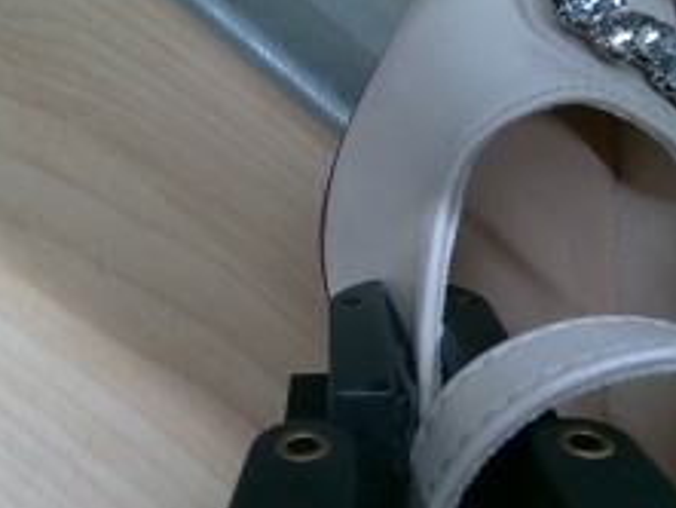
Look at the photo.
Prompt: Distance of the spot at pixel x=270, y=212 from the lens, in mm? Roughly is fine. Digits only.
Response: 191

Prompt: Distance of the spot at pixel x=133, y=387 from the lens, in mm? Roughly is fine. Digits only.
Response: 173

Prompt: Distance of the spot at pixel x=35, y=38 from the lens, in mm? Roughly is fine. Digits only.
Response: 193

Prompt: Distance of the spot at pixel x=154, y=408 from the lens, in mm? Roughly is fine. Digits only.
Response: 172

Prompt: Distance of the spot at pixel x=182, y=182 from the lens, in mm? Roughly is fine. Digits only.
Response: 189

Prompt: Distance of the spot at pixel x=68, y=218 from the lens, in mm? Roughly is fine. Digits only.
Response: 181

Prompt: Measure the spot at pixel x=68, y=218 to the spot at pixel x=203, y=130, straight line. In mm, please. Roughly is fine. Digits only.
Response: 45

